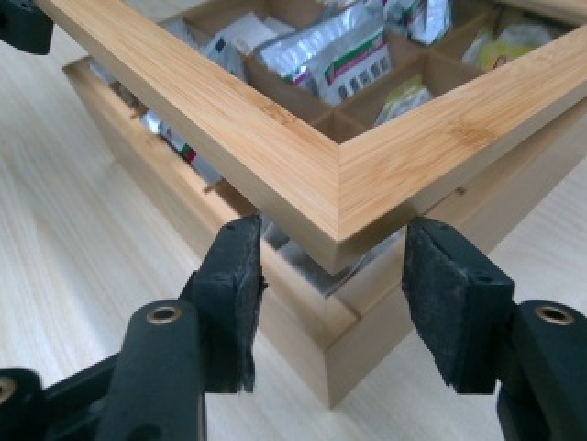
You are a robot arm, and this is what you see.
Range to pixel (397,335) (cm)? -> Depth: 17.4cm.
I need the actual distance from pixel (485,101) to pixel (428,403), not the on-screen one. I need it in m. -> About 0.127m.
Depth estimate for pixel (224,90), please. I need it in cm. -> 12.3cm, roughly.
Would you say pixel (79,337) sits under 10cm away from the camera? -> no
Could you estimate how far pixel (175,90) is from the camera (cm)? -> Roughly 12.3cm.
